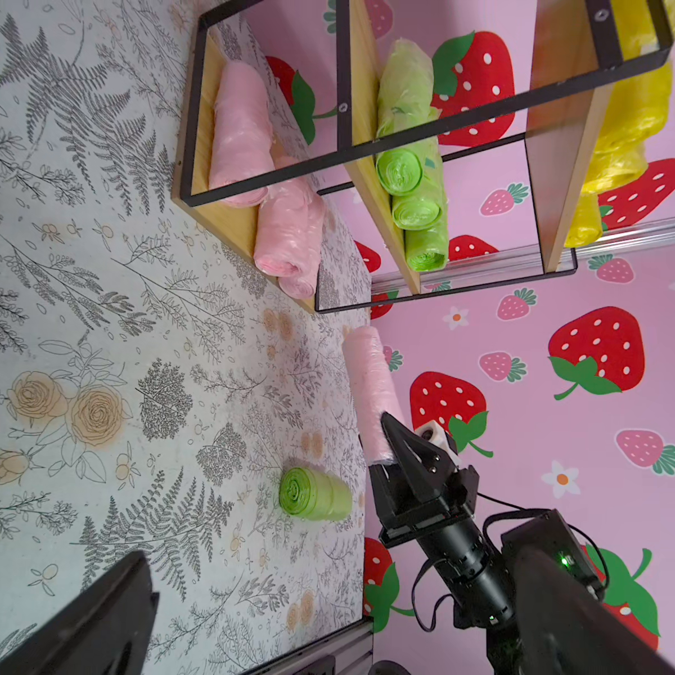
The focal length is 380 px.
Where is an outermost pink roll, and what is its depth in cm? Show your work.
Position in the image: (239, 142)
Endpoints: (215, 124), (271, 124)
Size in pixels = 271 - 215 = 56 px
Real size: about 5.6 cm
Depth = focal length * real size / size in pixels = 380 * 5.6 / 56 = 38.0 cm
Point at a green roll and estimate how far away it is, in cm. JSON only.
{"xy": [315, 495], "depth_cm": 44.7}
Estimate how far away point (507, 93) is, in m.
0.587
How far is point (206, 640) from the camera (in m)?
0.329
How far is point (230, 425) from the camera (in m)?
0.387
